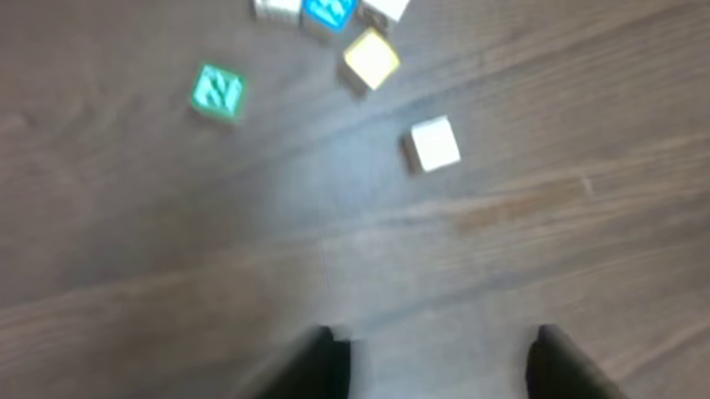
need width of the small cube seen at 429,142 I'd say 0.034 m.
